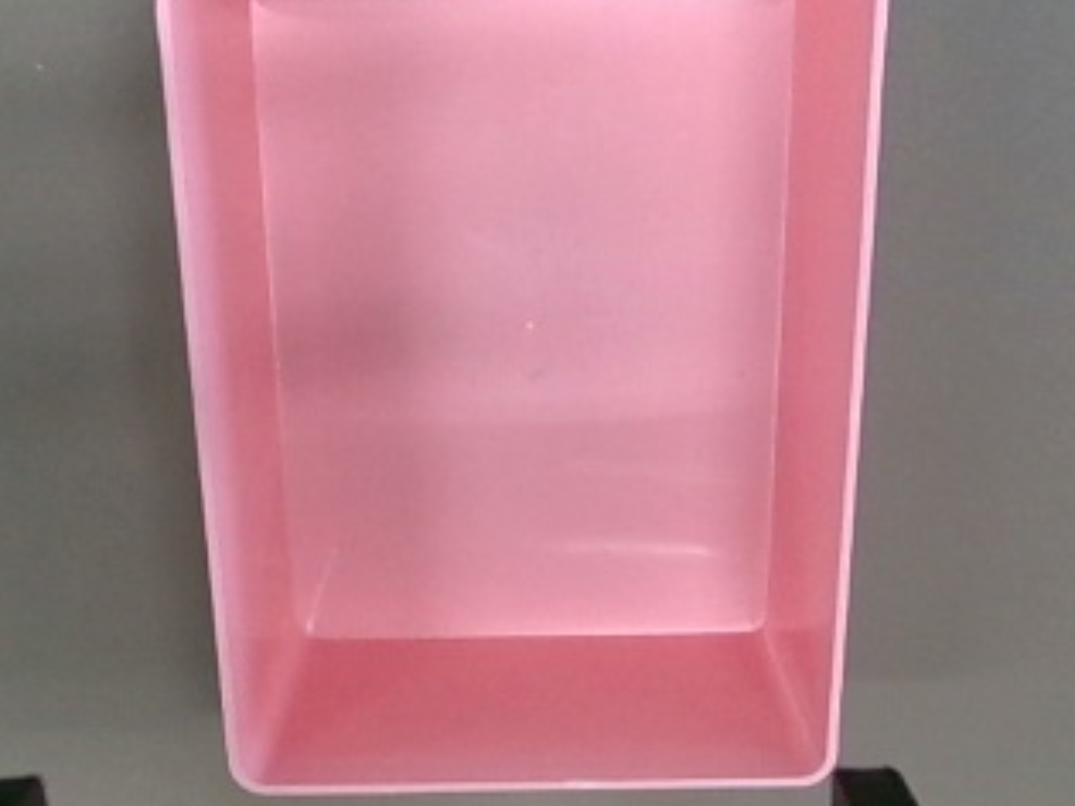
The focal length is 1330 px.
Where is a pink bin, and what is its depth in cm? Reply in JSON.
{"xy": [527, 220], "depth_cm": 55.5}
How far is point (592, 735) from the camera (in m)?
0.551
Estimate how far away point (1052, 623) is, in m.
0.613
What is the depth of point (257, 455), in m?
0.553
